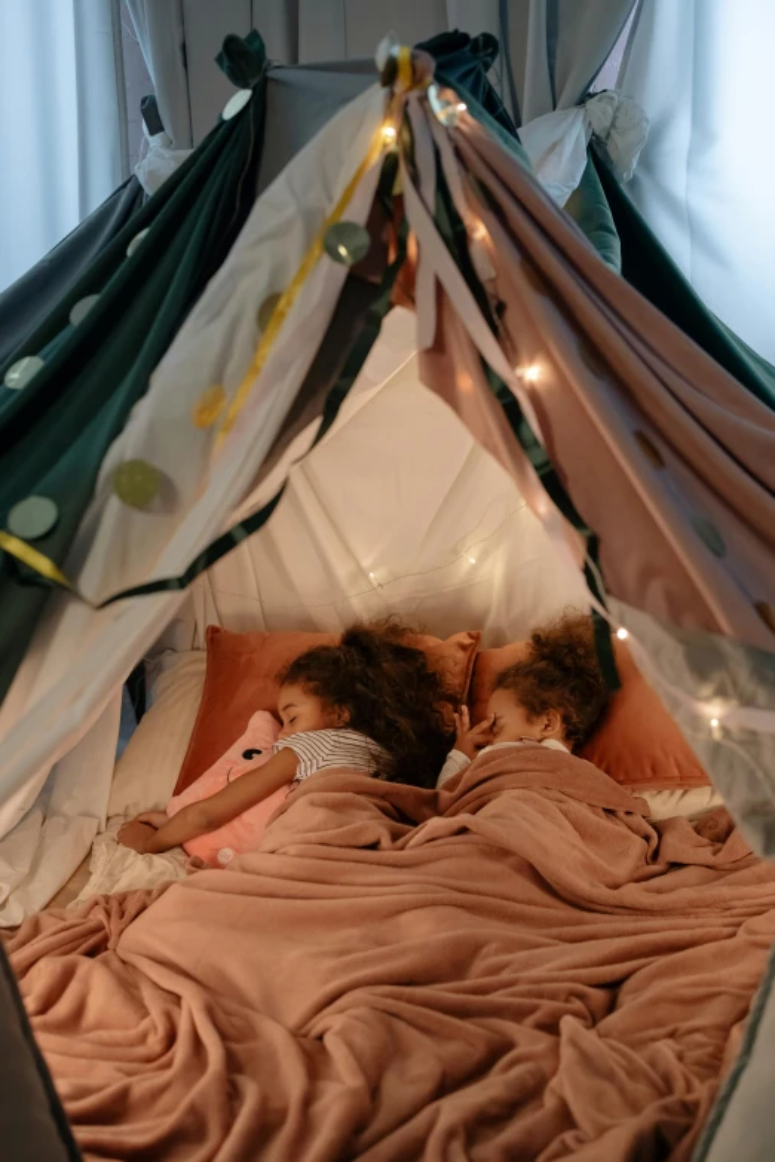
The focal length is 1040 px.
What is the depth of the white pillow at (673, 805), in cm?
191.4
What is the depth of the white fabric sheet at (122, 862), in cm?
185.9
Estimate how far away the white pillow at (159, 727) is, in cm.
224.2
